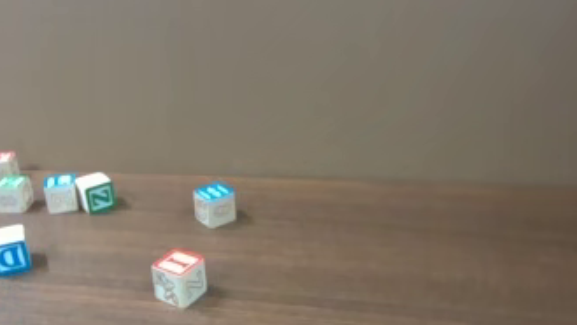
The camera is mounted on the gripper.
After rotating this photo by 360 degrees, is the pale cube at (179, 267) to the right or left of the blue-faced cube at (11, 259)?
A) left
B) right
B

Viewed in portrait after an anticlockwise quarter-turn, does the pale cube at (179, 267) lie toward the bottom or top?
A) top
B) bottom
B

